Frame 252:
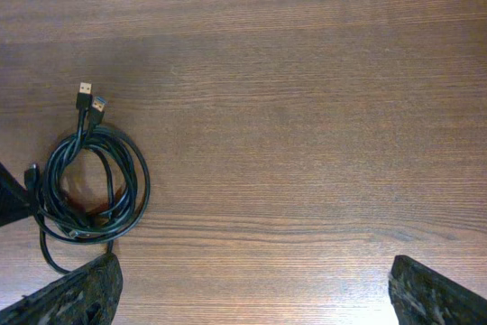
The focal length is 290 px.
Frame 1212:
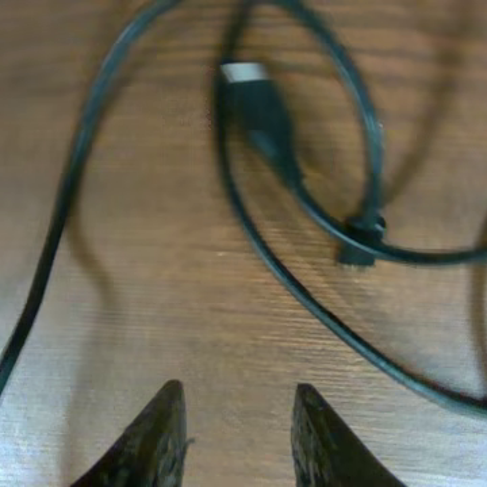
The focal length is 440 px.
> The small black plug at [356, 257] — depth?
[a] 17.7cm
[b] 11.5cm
a
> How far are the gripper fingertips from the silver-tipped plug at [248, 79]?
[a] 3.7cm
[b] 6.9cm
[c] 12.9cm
c
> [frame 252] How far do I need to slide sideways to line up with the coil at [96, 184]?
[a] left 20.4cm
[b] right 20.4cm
a
